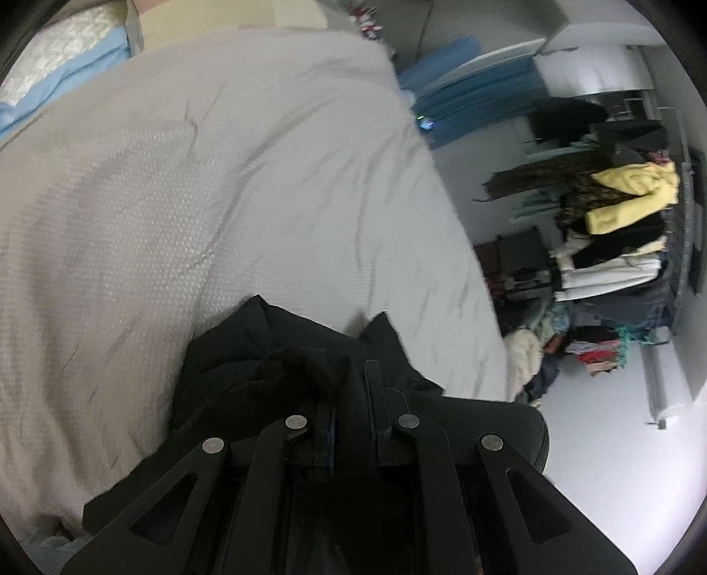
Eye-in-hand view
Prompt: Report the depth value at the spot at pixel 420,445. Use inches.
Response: 2.7 inches or so.

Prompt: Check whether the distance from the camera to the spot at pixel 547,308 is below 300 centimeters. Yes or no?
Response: Yes.

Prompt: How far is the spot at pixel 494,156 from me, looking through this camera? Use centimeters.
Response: Close to 174.3 centimeters.

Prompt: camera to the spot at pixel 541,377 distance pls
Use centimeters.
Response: Maybe 170.6 centimeters.

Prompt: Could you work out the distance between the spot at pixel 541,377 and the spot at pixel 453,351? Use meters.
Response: It's about 1.668 meters.

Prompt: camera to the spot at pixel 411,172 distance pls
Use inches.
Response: Looks like 26.2 inches.

